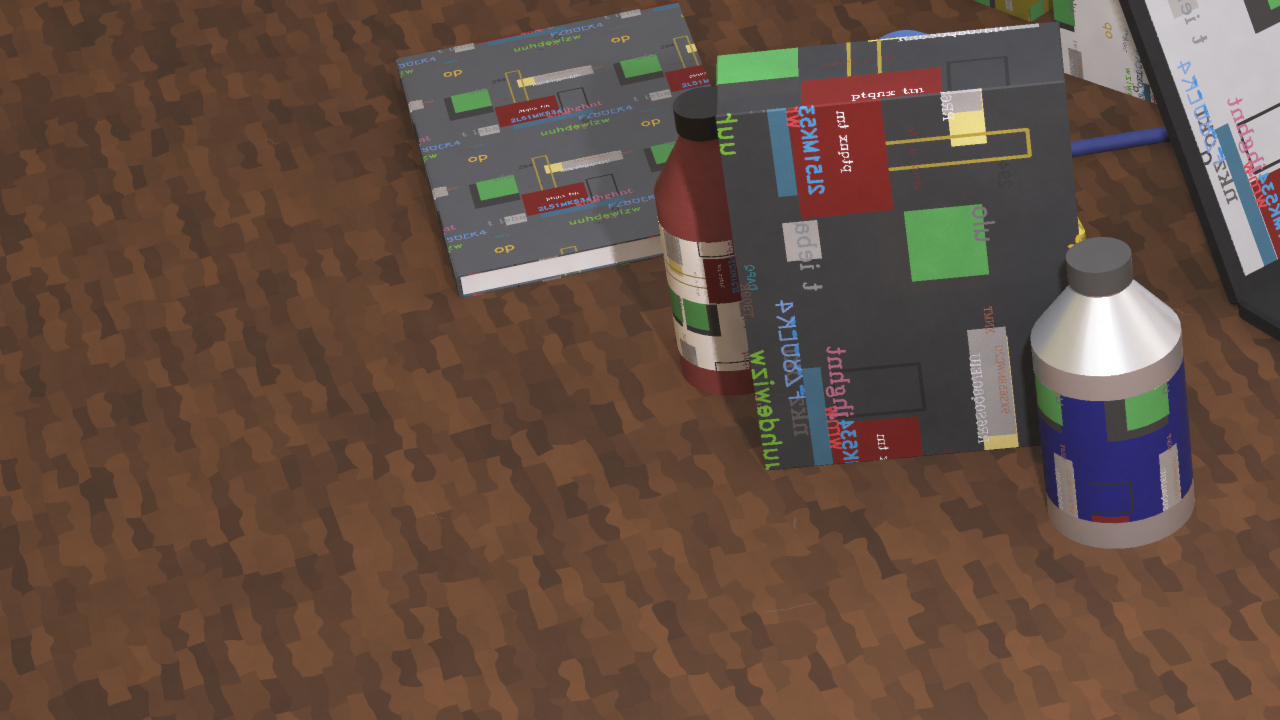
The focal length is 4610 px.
which is deeper the box at pixel 897,237 or the book at pixel 551,144
the book

which is deeper the spot at 568,186 or the bottle at pixel 1112,405
the spot at 568,186

which is deeper the spot at 851,130 or the spot at 508,187
the spot at 508,187

